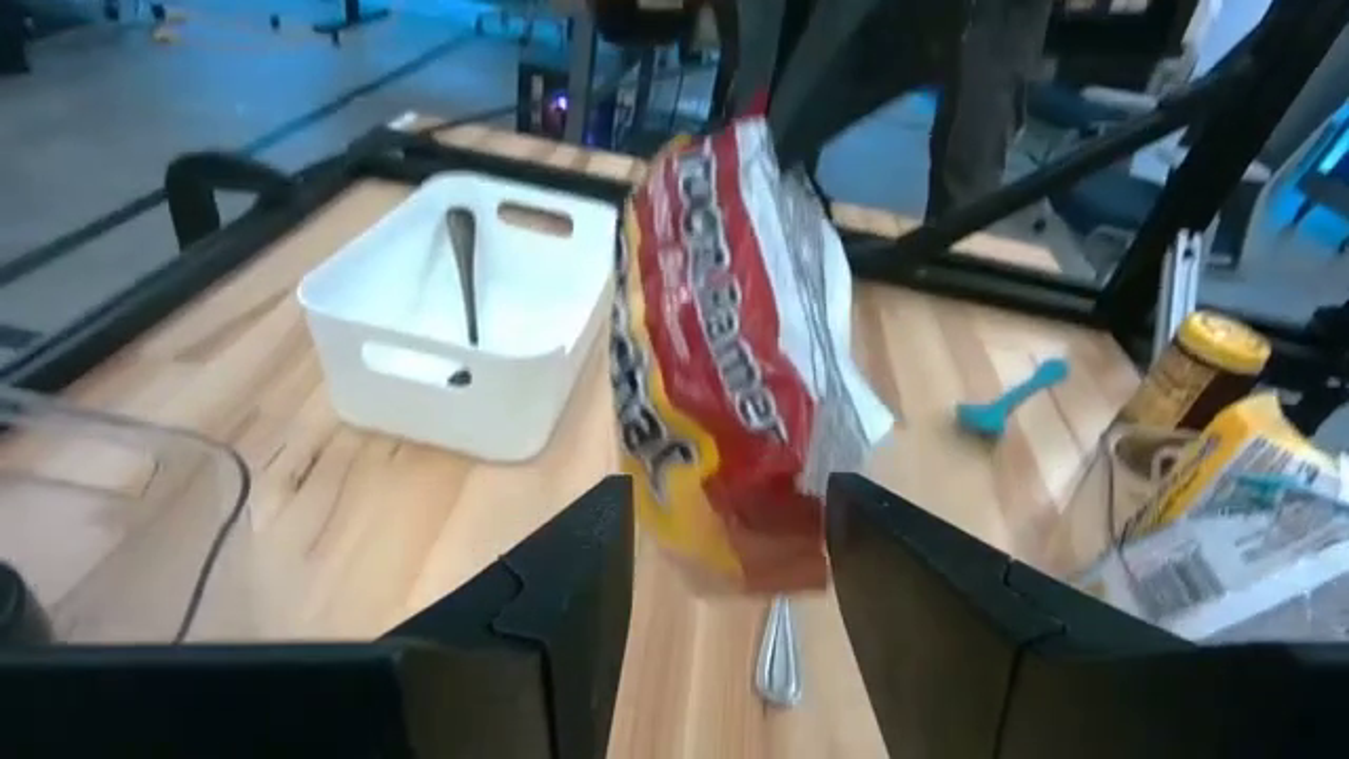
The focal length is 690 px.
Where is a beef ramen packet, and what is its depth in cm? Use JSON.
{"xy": [751, 412], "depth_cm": 12.2}
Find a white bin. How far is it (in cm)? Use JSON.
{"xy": [382, 296], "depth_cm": 42.0}
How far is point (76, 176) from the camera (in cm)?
228.2
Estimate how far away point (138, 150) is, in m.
2.51
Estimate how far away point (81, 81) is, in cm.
289.2
